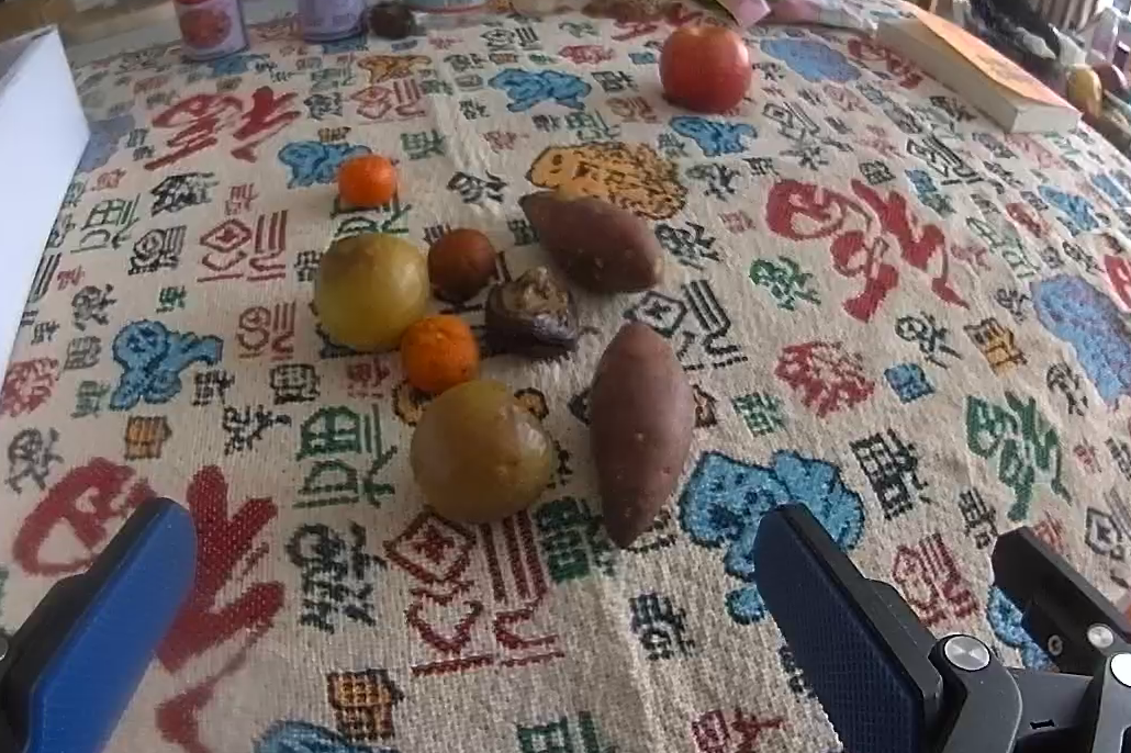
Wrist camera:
If the photo were rotated 90 degrees clockwise, would the small brown round fruit @ 463,262 appear above or below the red apple?
above
Using only one horizontal arrow key, which one, left or right, walks a crosshair from the red apple onto the dark wrinkled fruit @ 530,316?
left
